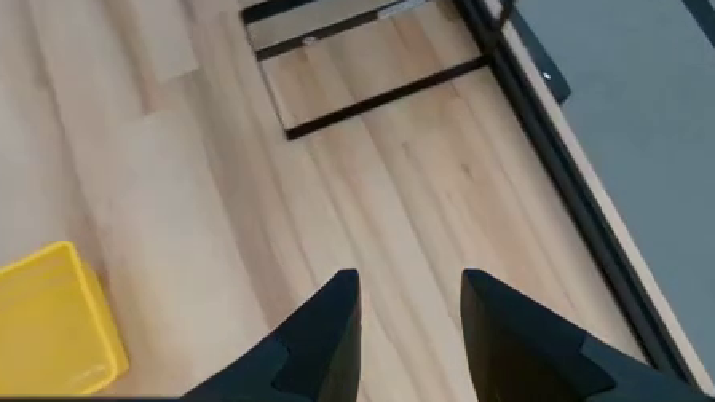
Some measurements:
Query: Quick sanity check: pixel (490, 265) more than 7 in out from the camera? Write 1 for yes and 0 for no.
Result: 1
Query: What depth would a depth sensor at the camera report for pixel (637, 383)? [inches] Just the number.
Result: 2.4
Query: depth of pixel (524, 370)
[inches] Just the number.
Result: 2.9
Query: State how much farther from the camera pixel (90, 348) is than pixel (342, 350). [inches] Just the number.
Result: 13.8
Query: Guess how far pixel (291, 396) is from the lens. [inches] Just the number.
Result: 2.3
